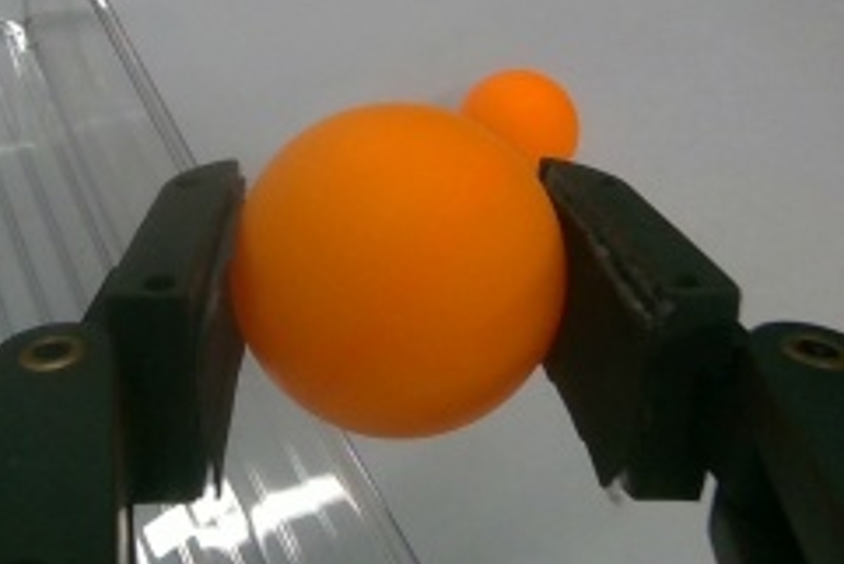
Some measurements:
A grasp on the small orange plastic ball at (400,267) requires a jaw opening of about 3 cm.
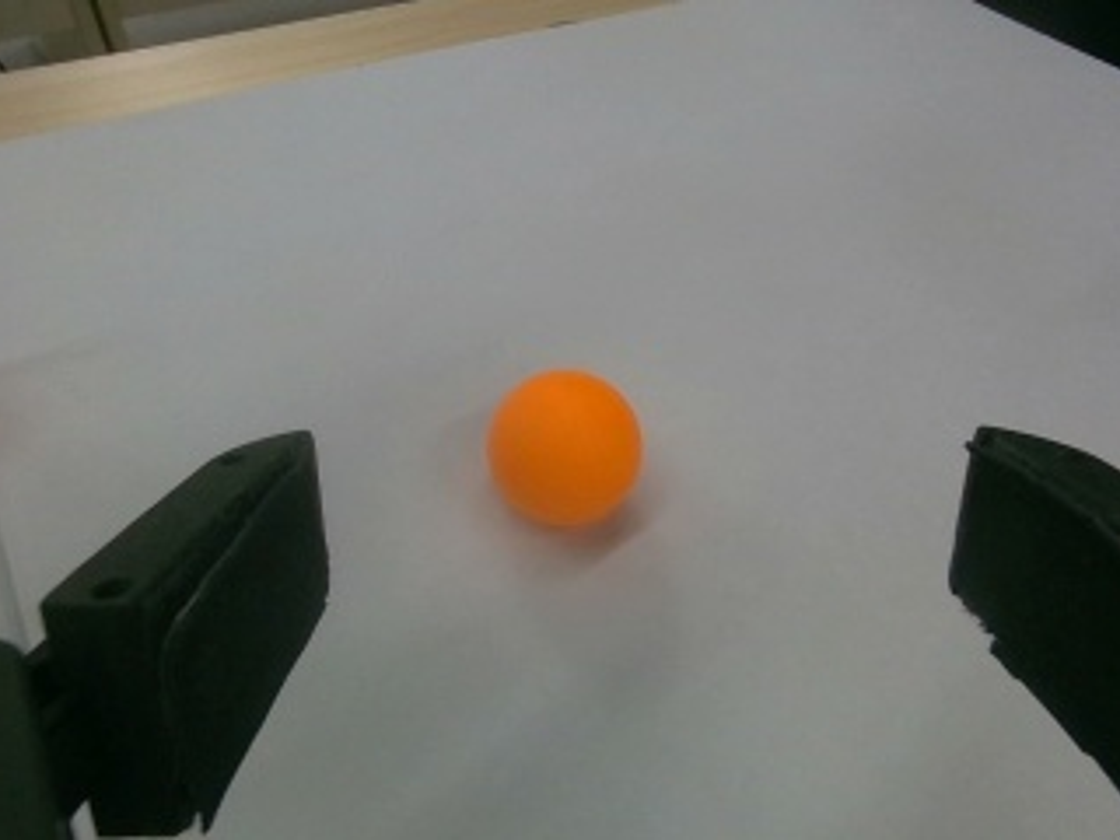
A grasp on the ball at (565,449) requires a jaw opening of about 4 cm.
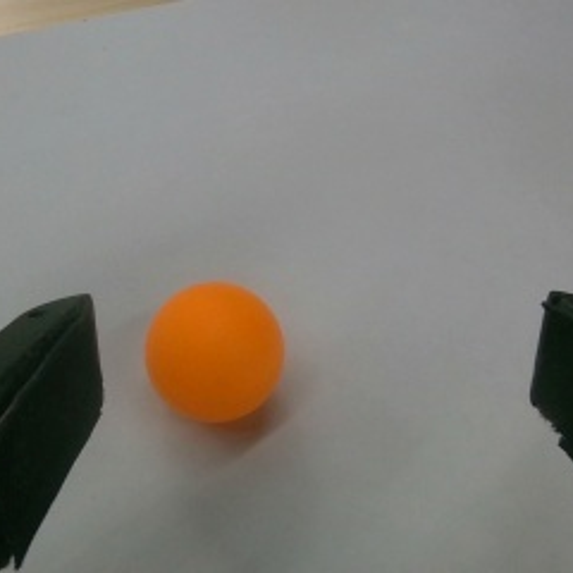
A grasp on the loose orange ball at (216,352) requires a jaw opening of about 4 cm.
